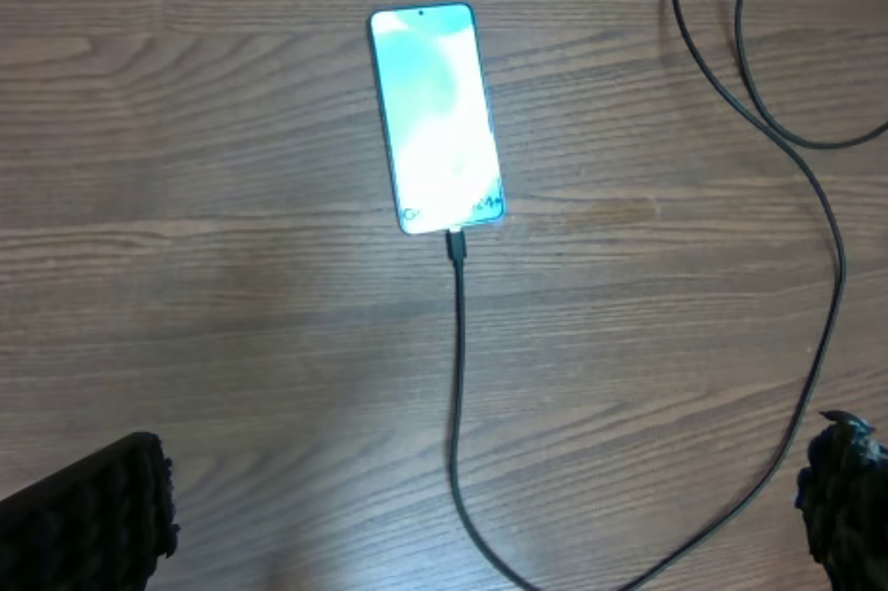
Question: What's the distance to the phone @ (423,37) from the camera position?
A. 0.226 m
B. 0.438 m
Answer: B. 0.438 m

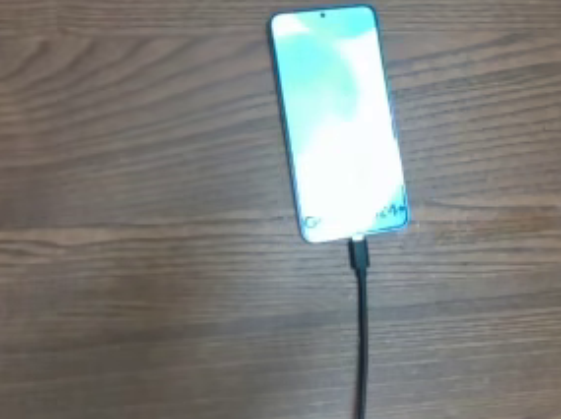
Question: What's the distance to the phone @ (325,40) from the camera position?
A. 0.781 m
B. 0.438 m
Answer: B. 0.438 m

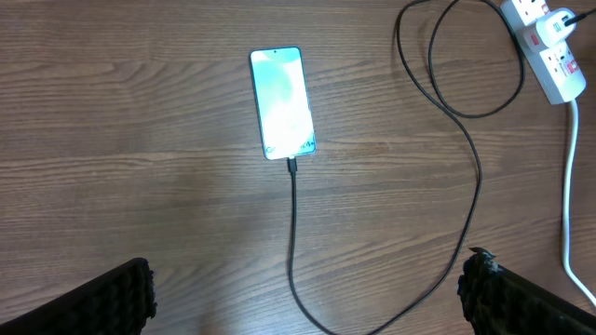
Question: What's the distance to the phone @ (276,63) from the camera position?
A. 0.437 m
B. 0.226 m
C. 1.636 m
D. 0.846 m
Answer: A. 0.437 m

